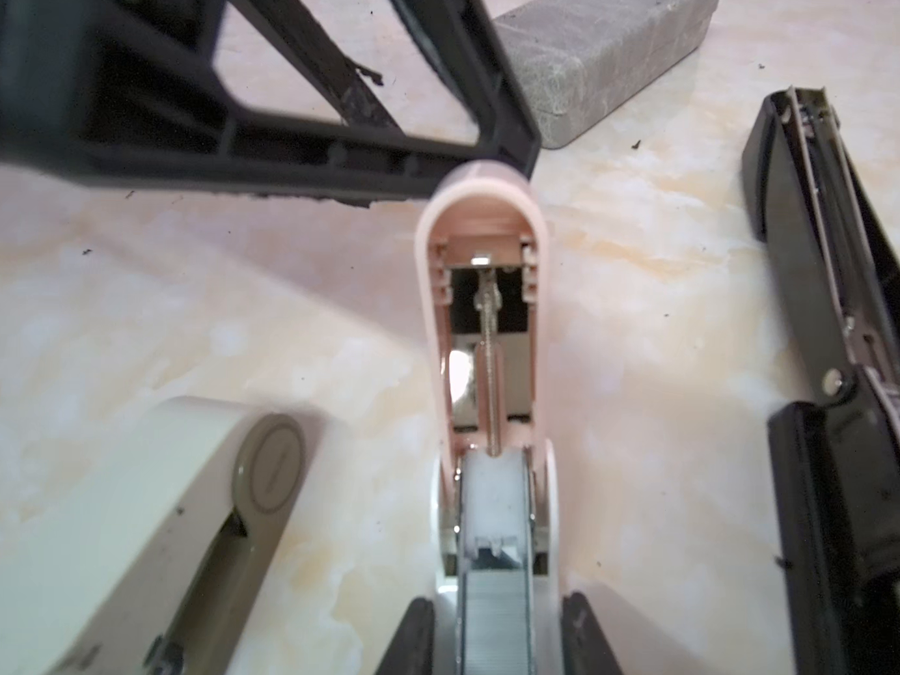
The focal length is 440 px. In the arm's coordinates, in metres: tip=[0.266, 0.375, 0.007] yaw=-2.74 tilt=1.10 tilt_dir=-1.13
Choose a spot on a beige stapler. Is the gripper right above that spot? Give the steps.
Beige stapler: pixel (129, 557)
Spot straight below the gripper: (488, 624)
Offset right in the picture ≈ -0.060 m
Offset up in the picture ≈ 0.006 m
Picture right, in the arm's axes = (cos(yaw), sin(yaw)) = (cos(-2.74), sin(-2.74)) = (-0.920, -0.391)
Picture up, in the arm's axes = (-sin(yaw), cos(yaw)) = (0.391, -0.920)
Move = offset right · picture right + offset up · picture up = -0.060 · (-0.920, -0.391) + 0.006 · (0.391, -0.920) = (0.058, 0.018) m
Goal = tip + move = (0.266, 0.375) + (0.058, 0.018) = (0.324, 0.393) m
Length of the move = √(0.058² + 0.018²) = 0.061 m
Lined up (within 0.02 m)? 0.061 ≥ 0.02, so no
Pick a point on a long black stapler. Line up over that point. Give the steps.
Long black stapler: pixel (886, 422)
Spot straight below the gripper: (488, 624)
Offset right in the picture ≈ 0.086 m
Offset up in the picture ≈ 0.031 m
Picture right, in the arm's axes = (cos(yaw), sin(yaw)) = (cos(-2.74), sin(-2.74)) = (-0.920, -0.391)
Picture up, in the arm's axes = (-sin(yaw), cos(yaw)) = (0.391, -0.920)
Move = offset right · picture right + offset up · picture up = 0.086 · (-0.920, -0.391) + 0.031 · (0.391, -0.920) = (-0.067, -0.062) m
Goal = tip + move = (0.266, 0.375) + (-0.067, -0.062) = (0.199, 0.313) m
Length of the move = √((-0.067)² + (-0.062)²) = 0.091 m
Lined up to begin with (within 0.02 m)? 0.091 ≥ 0.02, so no
